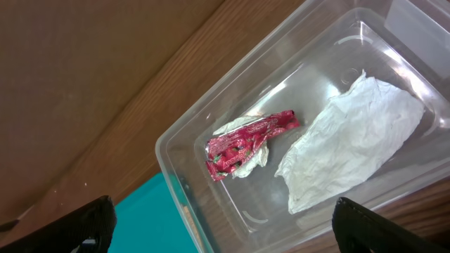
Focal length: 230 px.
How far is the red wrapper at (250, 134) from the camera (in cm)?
31.1
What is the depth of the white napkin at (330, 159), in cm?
26.4
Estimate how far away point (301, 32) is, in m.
0.27
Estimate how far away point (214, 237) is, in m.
0.38
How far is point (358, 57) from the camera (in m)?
0.28
